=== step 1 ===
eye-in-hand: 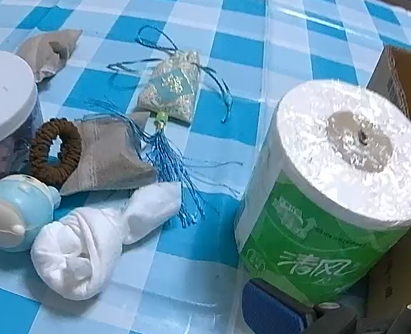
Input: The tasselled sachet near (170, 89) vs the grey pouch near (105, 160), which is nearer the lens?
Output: grey pouch
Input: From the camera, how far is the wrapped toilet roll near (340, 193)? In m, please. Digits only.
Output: 0.179
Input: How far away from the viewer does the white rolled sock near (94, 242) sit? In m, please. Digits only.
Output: 0.214
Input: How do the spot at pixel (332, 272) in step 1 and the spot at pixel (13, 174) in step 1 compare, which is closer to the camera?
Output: spot at pixel (332, 272) in step 1
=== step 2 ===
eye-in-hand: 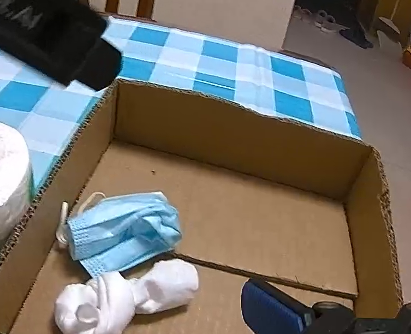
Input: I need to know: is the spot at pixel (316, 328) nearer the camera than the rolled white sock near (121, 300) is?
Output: yes
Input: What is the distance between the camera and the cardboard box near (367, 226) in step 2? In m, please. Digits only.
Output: 0.325
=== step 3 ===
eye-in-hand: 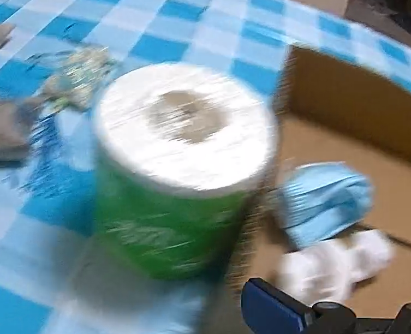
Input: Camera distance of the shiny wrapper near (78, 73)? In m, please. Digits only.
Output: 0.345
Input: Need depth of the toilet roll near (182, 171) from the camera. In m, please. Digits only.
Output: 0.190
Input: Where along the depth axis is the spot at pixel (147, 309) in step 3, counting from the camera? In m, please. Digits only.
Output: 0.237
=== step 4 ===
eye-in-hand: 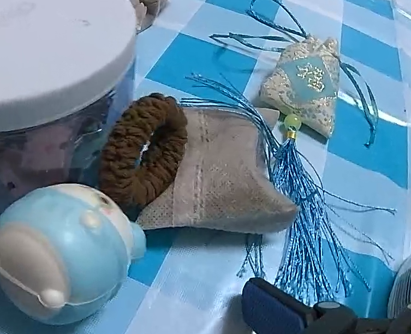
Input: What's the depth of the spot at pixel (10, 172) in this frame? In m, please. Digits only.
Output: 0.135
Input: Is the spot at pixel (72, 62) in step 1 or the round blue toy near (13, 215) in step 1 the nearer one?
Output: round blue toy near (13, 215) in step 1
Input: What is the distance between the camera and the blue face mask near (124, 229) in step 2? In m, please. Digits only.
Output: 0.272
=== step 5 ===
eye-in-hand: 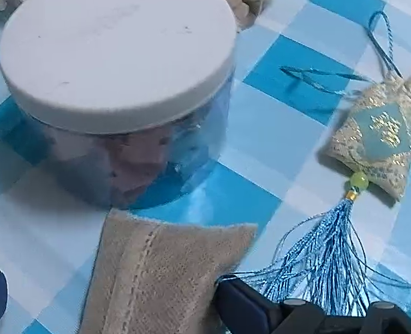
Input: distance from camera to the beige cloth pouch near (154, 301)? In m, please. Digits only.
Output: 0.148
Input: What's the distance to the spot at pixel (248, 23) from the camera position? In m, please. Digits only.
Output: 0.258
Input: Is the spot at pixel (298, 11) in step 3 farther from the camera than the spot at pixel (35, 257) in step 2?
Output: yes
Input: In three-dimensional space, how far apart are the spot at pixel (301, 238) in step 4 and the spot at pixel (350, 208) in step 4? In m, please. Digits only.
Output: 0.037
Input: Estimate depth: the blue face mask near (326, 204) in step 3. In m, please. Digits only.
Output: 0.277
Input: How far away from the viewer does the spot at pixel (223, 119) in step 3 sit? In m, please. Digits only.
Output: 0.220
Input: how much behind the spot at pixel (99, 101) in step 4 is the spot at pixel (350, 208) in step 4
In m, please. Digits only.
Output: 0.063
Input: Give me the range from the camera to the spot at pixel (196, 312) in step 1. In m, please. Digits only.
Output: 0.231
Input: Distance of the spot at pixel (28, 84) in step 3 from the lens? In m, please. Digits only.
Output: 0.354
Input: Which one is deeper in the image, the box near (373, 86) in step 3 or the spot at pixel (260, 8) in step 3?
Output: spot at pixel (260, 8) in step 3
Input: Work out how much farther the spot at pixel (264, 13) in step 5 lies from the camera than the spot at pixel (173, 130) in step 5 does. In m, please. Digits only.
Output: 0.128
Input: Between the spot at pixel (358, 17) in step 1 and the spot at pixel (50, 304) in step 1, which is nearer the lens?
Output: spot at pixel (50, 304) in step 1
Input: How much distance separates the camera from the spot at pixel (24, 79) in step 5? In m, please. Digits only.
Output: 0.132
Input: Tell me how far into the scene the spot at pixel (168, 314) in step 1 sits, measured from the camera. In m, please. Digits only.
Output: 0.227
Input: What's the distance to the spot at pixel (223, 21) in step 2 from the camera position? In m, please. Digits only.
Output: 2.070
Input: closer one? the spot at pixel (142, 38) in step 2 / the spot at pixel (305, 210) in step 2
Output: spot at pixel (305, 210) in step 2
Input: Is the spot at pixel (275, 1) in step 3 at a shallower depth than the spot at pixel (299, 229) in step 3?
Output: no
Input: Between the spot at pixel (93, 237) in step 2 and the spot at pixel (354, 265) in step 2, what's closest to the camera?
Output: spot at pixel (93, 237) in step 2
